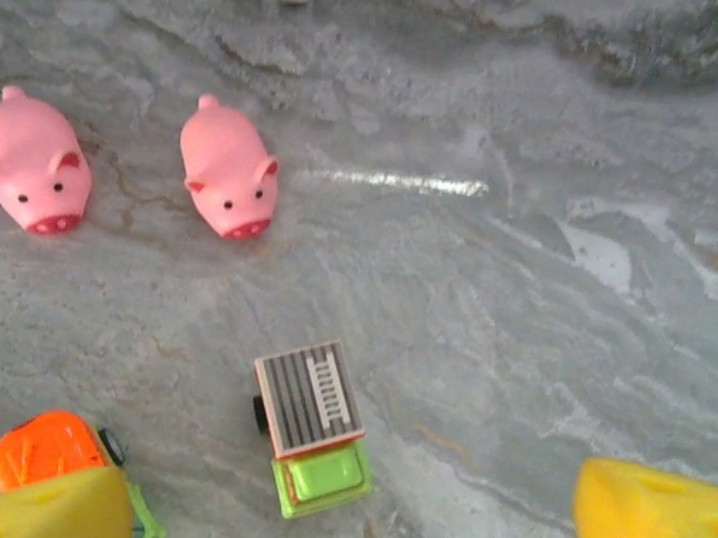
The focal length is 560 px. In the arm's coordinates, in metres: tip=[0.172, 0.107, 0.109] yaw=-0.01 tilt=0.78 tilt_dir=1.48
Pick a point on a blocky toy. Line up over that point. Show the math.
Blocky toy: at (305, 406)
Where the gripper would land: (333, 483)
Offset right in the picture ≈ -0.008 m
Offset up in the picture ≈ 0.021 m
Picture right, in the arm's axes = (cos(yaw), sin(yaw)) = (cos(-0.01), sin(-0.01)) = (1.000, -0.010)
Picture up, in the arm's axes = (-sin(yaw), cos(yaw)) = (0.010, 1.000)
Move = offset right * picture right + offset up * picture up = -0.008 * (1.000, -0.010) + 0.021 * (0.010, 1.000) = (-0.008, 0.021) m
Target = tip + move = (0.172, 0.107) + (-0.008, 0.021) = (0.164, 0.128) m
Length of the move = sqrt((-0.008)^2 + 0.021^2) = 0.022 m
Lined up before moving (within 0.02 m)? 0.022 >= 0.02, so no
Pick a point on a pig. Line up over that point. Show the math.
Pig: at (37, 173)
Where the gripper would land: (333, 483)
Offset right in the picture ≈ -0.096 m
Offset up in the picture ≈ 0.096 m
Picture right, in the arm's axes = (cos(yaw), sin(yaw)) = (cos(-0.01), sin(-0.01)) = (1.000, -0.010)
Picture up, in the arm's axes = (-sin(yaw), cos(yaw)) = (0.010, 1.000)
Move = offset right * picture right + offset up * picture up = -0.096 * (1.000, -0.010) + 0.096 * (0.010, 1.000) = (-0.095, 0.097) m
Target = tip + move = (0.172, 0.107) + (-0.095, 0.097) = (0.077, 0.204) m
Length of the move = sqrt((-0.095)^2 + 0.097^2) = 0.136 m
Lined up before moving (within 0.02 m)? 0.136 >= 0.02, so no
